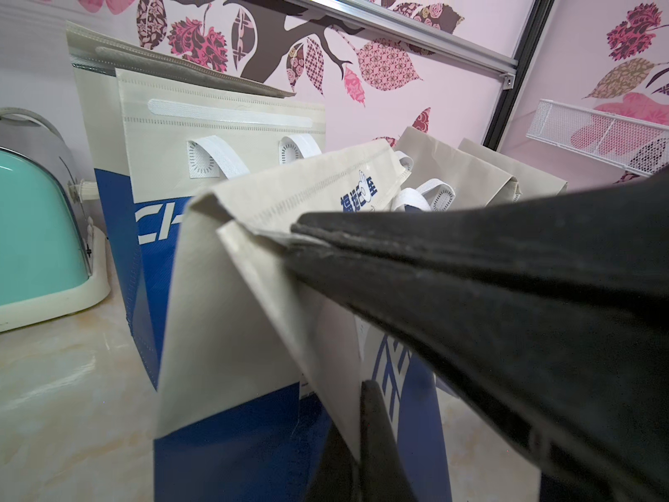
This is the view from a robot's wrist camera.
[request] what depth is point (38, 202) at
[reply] ~30.5 centimeters
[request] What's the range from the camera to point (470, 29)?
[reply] ~60.1 centimeters
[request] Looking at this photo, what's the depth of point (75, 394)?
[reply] ~29.5 centimeters
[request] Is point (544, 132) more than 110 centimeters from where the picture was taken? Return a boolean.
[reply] false
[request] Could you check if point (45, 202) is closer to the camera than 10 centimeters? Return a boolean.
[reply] false
